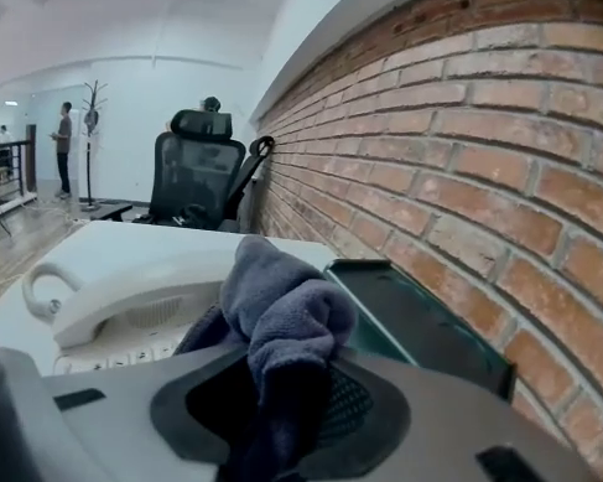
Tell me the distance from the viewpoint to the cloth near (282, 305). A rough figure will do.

Estimated at 0.09 metres.

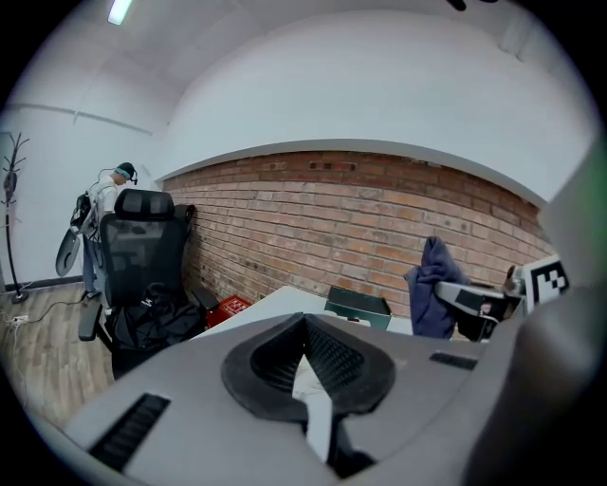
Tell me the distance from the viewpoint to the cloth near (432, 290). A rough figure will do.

Estimated at 0.16 metres.

